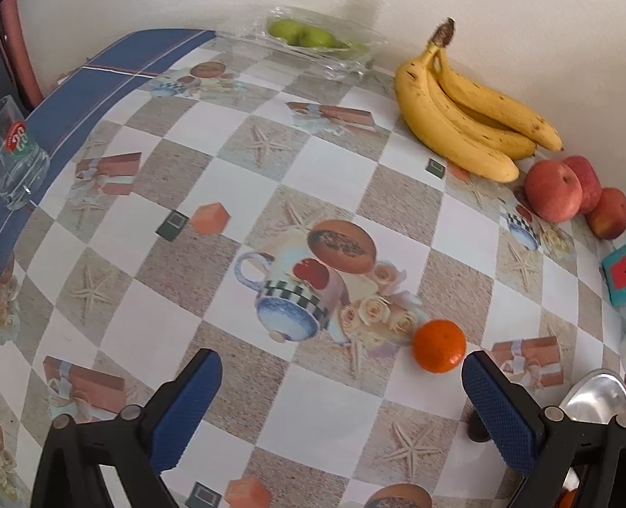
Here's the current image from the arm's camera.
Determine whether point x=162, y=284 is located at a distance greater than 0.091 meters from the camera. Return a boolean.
true
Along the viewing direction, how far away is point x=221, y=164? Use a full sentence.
Measured from the camera, point x=221, y=164 is 23.2 centimeters away.
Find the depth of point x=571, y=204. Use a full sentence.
The camera sees point x=571, y=204 at a depth of 21.1 centimeters.
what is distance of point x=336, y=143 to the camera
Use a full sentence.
Point x=336, y=143 sits 25.3 centimeters from the camera.
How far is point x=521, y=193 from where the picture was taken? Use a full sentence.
From where the picture was taken, point x=521, y=193 is about 26.7 centimeters away.
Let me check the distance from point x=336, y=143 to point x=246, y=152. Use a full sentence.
Going straight from point x=336, y=143 to point x=246, y=152 covers 8.2 centimeters.
